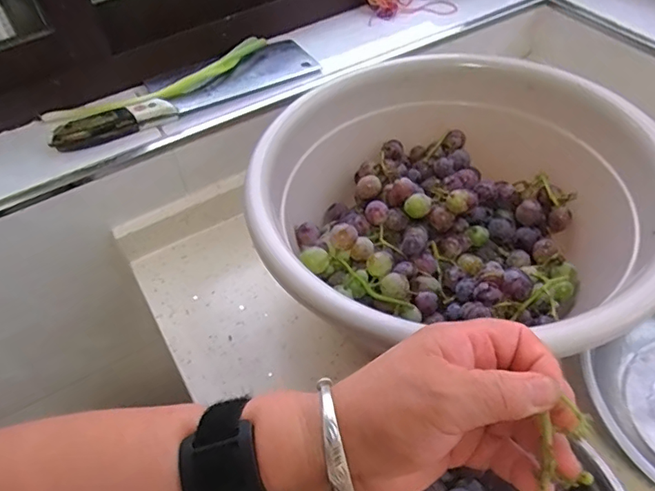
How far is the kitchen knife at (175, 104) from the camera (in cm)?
56.3
